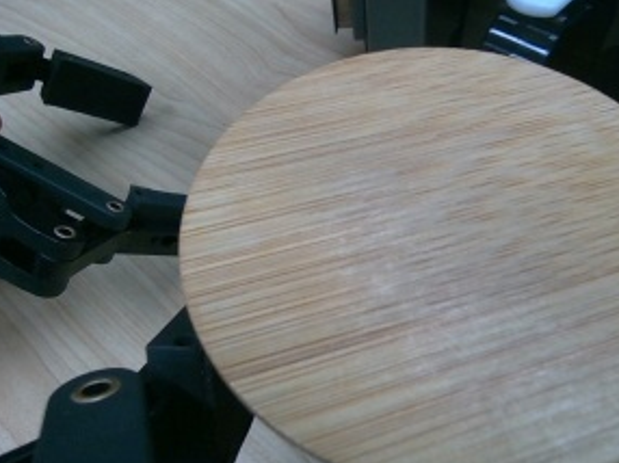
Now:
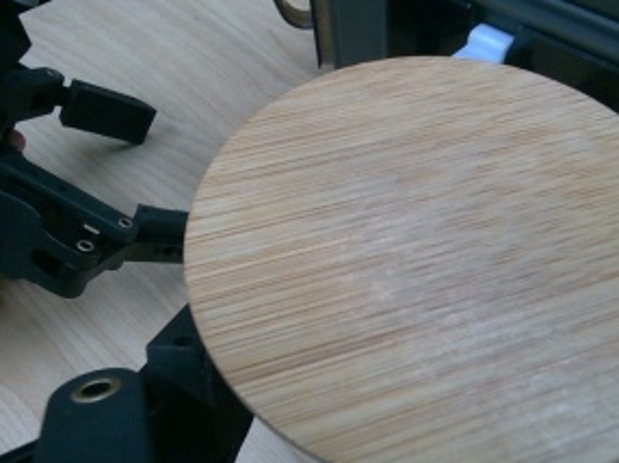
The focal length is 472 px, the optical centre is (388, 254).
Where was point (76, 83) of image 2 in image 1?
[58, 53]
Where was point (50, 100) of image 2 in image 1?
[29, 74]
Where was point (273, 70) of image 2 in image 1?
[280, 45]
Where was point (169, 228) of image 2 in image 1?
[167, 213]
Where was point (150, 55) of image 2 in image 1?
[144, 31]
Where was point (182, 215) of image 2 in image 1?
[181, 199]
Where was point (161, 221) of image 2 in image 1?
[157, 205]
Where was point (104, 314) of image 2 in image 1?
[95, 317]
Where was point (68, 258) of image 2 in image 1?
[43, 247]
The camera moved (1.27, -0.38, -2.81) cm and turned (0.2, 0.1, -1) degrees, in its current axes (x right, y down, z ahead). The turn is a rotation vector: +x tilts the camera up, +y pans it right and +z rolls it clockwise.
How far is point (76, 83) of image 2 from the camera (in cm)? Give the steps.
Match in image 1: (58, 53)
Lens distortion: small
Without the rotation = (58, 53) rotated by (-0.2, -0.1, 1) degrees = (61, 49)
Shift in y = 49 - 83 = -34 px
Pixels from centre = 49 - 254 = -205 px
Depth = (focal length * move down - pixels from centre * move ahead) / shift = (472 * (-0.38) - (-205) * (-2.81)) / (-34) = (-179.36 - 576.05) / (-34) = -755.41 / (-34) = 22.2 cm
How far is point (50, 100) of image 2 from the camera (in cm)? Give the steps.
Match in image 1: (29, 74)
Lens distortion: small
Without the rotation = (29, 74) rotated by (-0.2, -0.1, 1) degrees = (31, 69)
Shift in y = 69 - 100 = -31 px
Pixels from centre = 69 - 254 = -185 px
Depth = (focal length * move down - pixels from centre * move ahead) / shift = (472 * (-0.38) - (-185) * (-2.81)) / (-31) = (-179.36 - 519.85) / (-31) = -699.21 / (-31) = 22.6 cm
